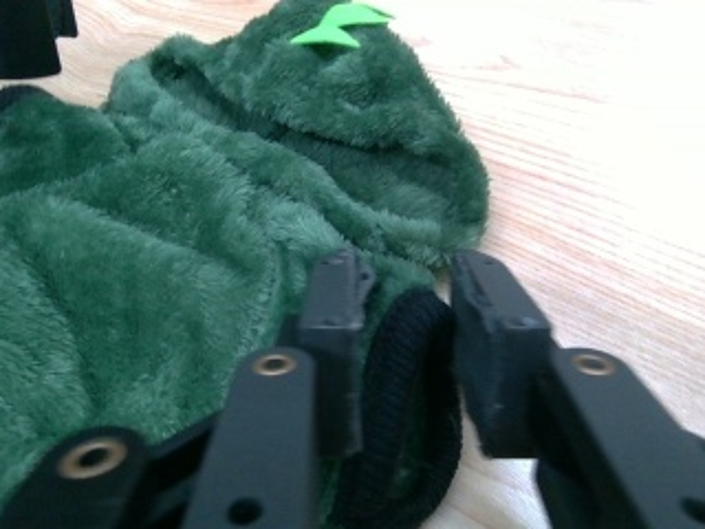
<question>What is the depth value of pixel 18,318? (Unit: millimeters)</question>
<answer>103 mm</answer>
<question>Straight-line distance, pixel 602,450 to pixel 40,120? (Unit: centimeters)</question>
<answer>15.6 cm</answer>
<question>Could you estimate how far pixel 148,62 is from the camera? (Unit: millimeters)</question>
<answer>175 mm</answer>
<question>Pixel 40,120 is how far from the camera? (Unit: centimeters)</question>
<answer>13.6 cm</answer>
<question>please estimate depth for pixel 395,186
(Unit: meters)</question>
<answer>0.128 m</answer>
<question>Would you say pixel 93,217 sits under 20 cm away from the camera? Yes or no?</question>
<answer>yes</answer>
